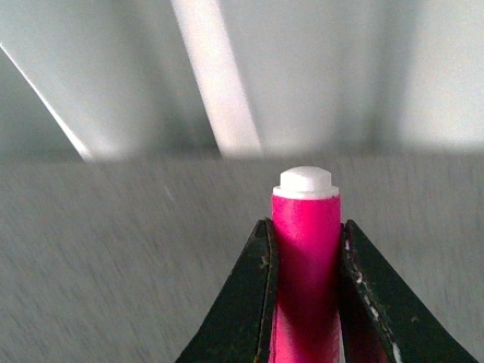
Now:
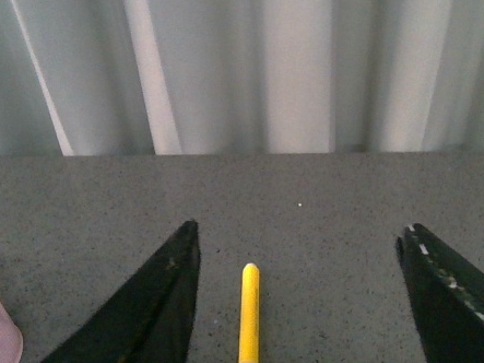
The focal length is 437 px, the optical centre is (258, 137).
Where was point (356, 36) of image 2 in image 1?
out of view
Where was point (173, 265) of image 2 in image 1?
on the gripper
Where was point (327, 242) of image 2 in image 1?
out of view
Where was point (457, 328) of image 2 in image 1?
on the gripper
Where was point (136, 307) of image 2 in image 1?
on the gripper
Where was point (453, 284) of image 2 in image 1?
on the gripper
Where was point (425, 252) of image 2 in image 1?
on the gripper
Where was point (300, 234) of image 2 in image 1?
out of view
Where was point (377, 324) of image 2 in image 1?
out of view
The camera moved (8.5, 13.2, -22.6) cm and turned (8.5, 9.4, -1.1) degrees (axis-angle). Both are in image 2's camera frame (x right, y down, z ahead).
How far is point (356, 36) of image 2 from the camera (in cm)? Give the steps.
Same point in image 1: out of view, so can't triangulate
Depth ≈ 55.1 cm
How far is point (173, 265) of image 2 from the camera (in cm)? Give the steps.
Same point in image 1: it moves with the camera, so can't triangulate
Depth ≈ 8.2 cm
